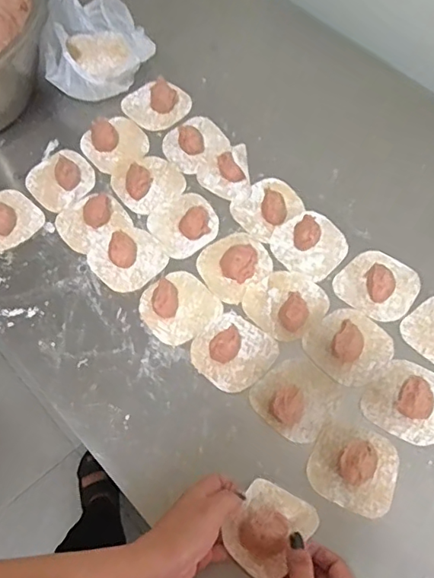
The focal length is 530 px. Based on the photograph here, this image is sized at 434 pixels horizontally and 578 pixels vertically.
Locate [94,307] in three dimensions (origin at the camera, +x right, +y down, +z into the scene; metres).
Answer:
(-0.134, 0.021, 0.563)

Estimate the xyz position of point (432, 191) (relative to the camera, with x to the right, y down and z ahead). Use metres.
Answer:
(0.249, -0.111, 0.648)

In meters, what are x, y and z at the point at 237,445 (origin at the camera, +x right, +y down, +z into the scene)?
(0.020, 0.150, 0.495)

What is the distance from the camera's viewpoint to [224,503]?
0.404 meters

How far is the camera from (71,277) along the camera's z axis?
579mm

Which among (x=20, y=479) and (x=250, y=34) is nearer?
(x=250, y=34)

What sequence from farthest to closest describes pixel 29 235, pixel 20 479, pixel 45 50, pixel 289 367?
pixel 20 479 → pixel 45 50 → pixel 29 235 → pixel 289 367

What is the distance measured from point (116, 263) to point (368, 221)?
29.0 centimetres

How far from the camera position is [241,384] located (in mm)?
526

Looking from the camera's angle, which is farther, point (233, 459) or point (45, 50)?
point (45, 50)

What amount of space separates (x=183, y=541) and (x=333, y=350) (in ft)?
0.811

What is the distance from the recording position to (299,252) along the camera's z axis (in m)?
0.601

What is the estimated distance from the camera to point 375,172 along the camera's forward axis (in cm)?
66.7

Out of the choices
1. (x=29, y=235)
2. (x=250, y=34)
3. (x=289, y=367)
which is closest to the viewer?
(x=289, y=367)

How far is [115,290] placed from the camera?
572mm

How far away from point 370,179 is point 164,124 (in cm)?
26.2

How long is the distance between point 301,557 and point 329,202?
15.70 inches

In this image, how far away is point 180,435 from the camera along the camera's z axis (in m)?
0.503

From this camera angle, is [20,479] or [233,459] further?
[20,479]

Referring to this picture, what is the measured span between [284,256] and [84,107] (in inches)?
12.62

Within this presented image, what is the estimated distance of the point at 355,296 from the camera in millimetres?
576

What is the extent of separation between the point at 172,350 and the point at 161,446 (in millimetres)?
99

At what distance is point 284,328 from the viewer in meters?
0.556
